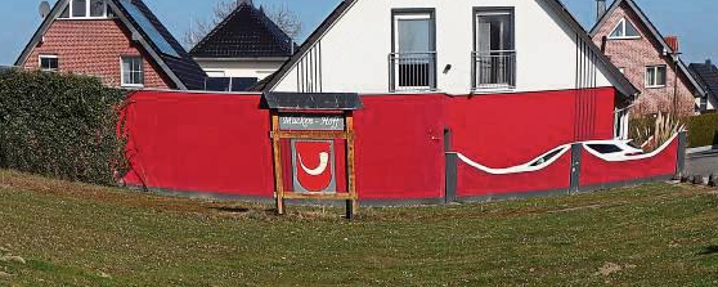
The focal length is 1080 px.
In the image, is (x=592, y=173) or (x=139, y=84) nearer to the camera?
(x=592, y=173)

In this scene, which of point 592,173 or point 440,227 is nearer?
point 440,227

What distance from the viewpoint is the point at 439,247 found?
62.7ft

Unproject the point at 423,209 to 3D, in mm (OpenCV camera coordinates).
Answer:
(1537, 1551, 25462)

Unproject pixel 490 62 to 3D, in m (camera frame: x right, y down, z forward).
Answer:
(3.87, -2.38, 31.59)

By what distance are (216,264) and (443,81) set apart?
15452 mm

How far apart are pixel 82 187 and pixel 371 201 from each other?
6916 mm

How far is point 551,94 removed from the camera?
102ft

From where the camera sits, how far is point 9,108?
27.6 metres

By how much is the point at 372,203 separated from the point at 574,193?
17.0 ft

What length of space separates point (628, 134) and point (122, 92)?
974 inches

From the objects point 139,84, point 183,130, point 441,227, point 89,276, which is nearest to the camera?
point 89,276

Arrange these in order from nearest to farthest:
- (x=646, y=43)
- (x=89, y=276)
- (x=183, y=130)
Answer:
(x=89, y=276)
(x=183, y=130)
(x=646, y=43)

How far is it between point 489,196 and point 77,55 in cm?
2168

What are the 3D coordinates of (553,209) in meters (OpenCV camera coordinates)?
(4.38, 1.47, 24.16)

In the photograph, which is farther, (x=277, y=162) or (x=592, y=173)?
(x=592, y=173)

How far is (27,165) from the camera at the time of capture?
2764 cm

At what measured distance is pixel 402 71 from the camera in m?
31.8

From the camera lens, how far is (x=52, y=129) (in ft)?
91.1

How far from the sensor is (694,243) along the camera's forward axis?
16.0m

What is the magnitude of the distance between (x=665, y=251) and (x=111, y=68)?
30.3 metres

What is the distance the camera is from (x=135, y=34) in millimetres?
41433

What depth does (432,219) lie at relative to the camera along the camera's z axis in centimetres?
2349
